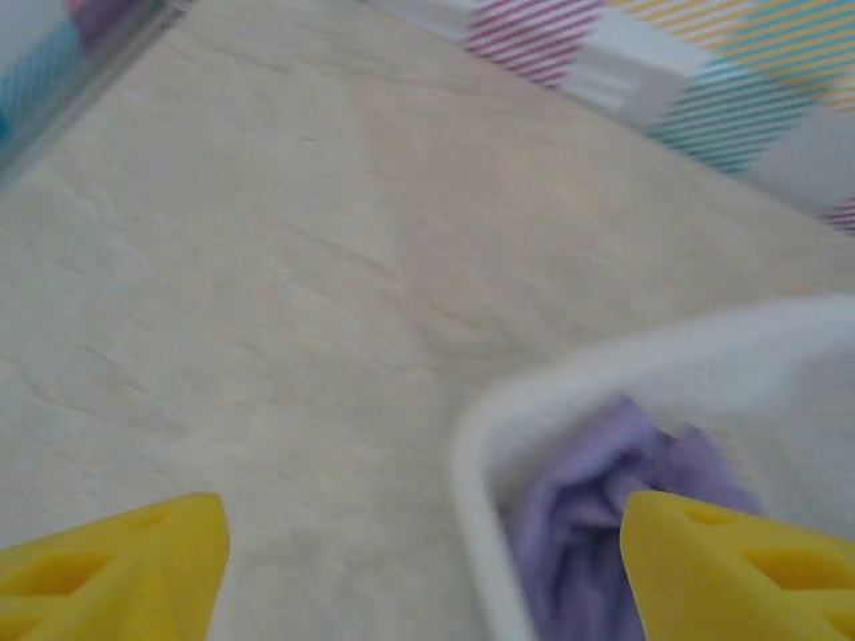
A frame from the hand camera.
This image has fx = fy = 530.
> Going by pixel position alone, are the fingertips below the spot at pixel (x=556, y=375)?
yes
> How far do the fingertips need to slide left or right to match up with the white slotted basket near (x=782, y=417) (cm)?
24.7 cm to the right
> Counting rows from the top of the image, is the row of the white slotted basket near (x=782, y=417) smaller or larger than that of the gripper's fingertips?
smaller
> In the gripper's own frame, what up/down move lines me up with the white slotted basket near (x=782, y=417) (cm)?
14.2 cm down
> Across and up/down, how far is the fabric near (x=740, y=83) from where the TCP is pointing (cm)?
24.1 cm to the right, 6.3 cm up
